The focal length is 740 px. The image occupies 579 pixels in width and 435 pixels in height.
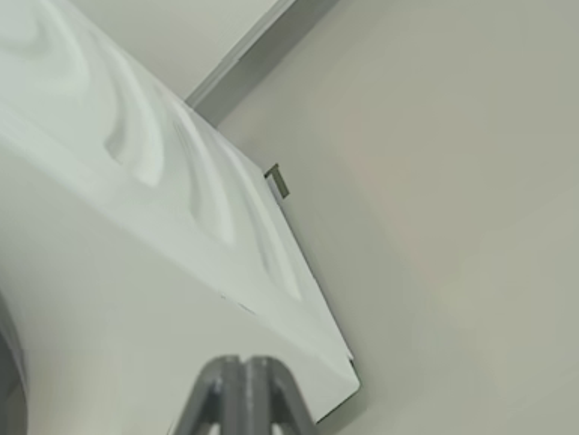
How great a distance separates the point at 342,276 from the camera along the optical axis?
2.733 ft

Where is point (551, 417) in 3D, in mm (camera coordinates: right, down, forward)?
(200, 152, 563)

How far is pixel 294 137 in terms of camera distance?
1083mm

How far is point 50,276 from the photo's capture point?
0.515 meters

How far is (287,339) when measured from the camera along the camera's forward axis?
0.617 metres

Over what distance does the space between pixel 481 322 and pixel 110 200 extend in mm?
346

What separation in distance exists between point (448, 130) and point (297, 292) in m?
0.263

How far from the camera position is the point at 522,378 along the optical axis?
0.601m

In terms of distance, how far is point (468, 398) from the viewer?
623 millimetres

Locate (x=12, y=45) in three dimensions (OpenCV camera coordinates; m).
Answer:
(-0.221, -0.136, 0.599)

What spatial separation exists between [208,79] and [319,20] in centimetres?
20.0

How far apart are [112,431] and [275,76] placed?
30.15 inches

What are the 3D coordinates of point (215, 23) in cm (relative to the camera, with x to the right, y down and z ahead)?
(-11.6, -28.7, 117.1)

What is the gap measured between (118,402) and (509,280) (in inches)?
14.20

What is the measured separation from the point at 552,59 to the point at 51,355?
1.924ft

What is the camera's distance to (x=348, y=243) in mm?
860

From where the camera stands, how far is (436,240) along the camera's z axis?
0.766 m

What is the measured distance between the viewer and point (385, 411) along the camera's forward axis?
67.0cm
